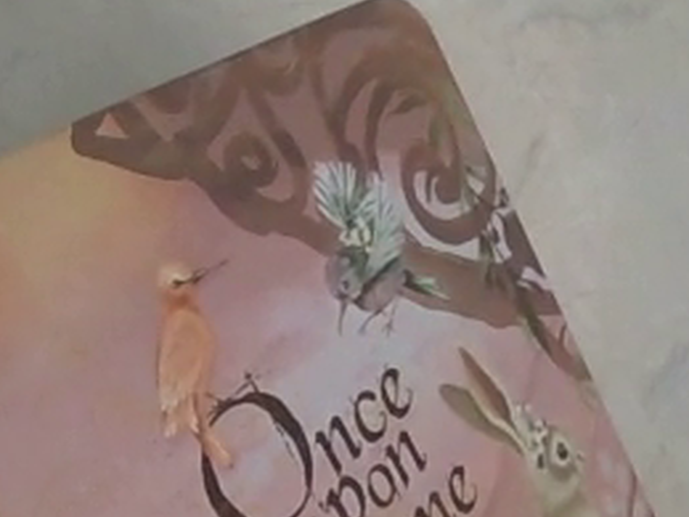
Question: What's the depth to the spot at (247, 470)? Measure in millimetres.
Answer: Around 190 mm.

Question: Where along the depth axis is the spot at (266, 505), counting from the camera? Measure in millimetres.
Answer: Close to 192 mm.

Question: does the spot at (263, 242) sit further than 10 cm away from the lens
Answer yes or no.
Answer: yes

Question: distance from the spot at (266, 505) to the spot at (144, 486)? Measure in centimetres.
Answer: Around 2.6 cm, point to point.

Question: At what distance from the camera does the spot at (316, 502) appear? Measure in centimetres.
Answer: I'd estimate 20.0 cm.

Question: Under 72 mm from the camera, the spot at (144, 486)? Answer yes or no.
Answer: no

